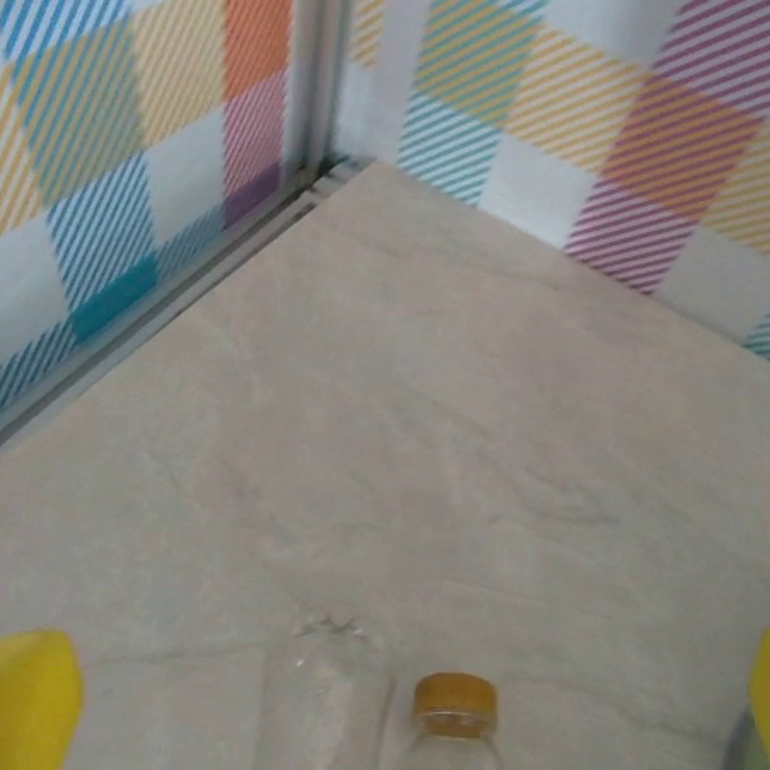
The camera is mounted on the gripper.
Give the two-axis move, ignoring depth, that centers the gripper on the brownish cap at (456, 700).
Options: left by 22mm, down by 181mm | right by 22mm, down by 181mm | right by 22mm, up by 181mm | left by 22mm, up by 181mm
right by 22mm, down by 181mm
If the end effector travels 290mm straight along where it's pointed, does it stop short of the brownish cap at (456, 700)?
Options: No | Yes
No
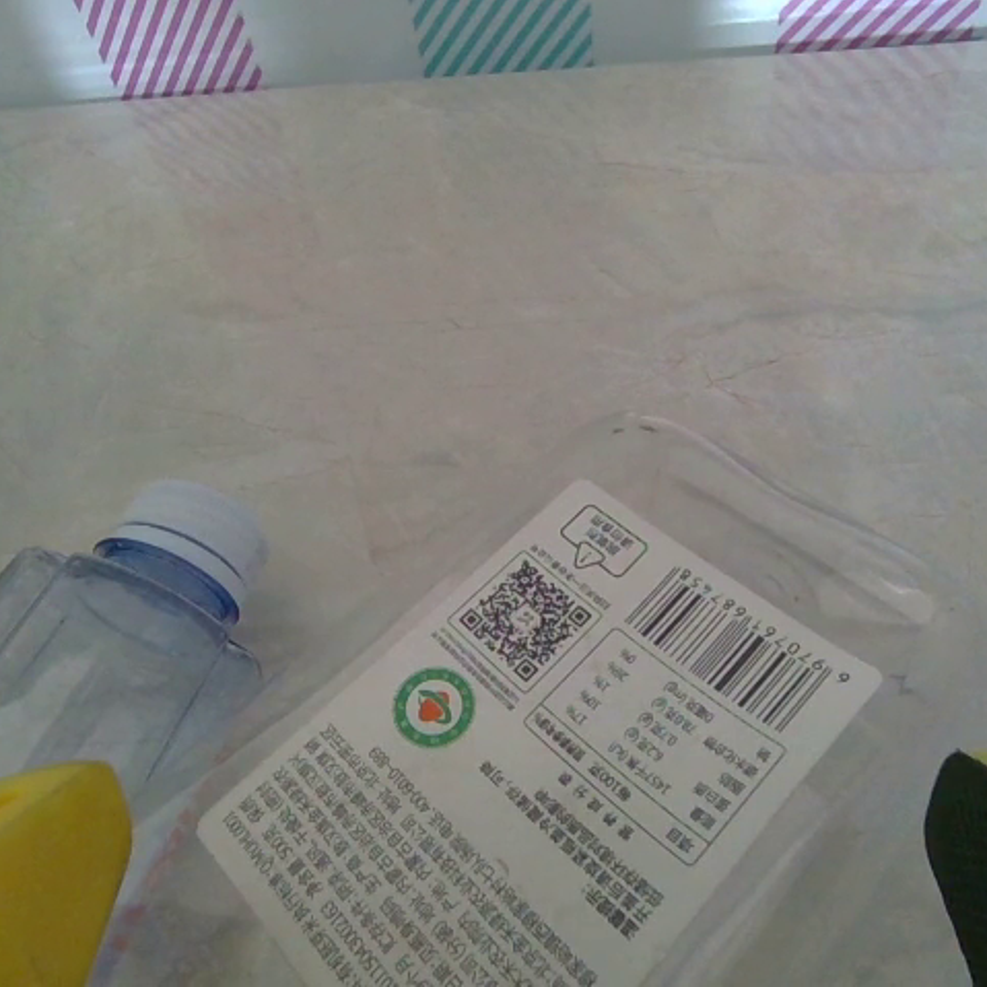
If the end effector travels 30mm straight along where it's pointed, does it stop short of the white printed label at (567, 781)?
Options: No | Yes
No
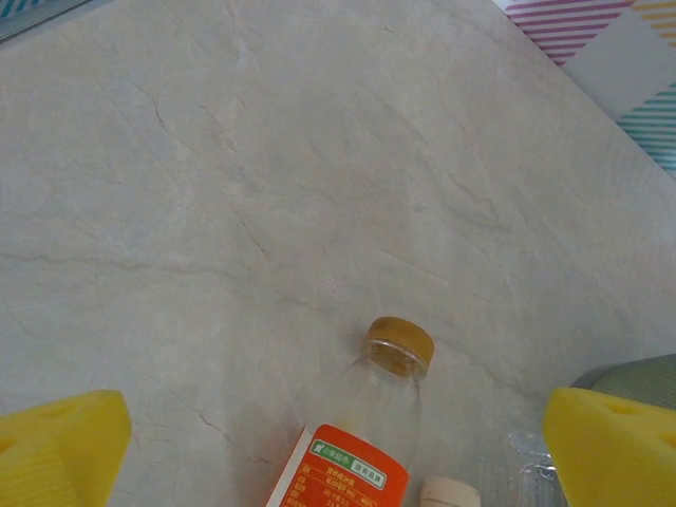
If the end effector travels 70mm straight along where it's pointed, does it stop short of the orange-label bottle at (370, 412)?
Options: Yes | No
Yes
